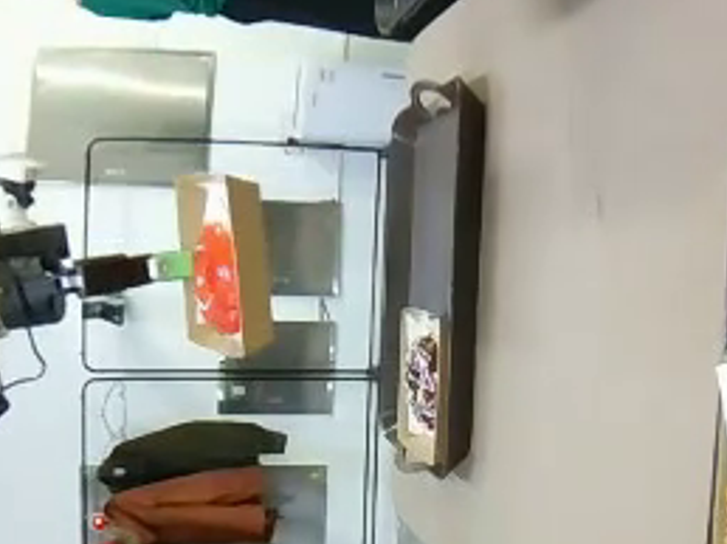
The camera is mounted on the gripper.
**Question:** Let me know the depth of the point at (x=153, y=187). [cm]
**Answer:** About 445.2cm.

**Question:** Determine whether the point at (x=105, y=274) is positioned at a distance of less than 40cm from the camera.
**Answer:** No.

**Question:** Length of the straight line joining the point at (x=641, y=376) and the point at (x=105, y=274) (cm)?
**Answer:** About 46.4cm.

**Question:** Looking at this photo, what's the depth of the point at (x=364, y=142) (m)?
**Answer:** About 4.559m.

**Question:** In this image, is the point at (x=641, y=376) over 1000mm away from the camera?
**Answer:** No.

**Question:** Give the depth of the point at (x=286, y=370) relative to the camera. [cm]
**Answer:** About 454.8cm.

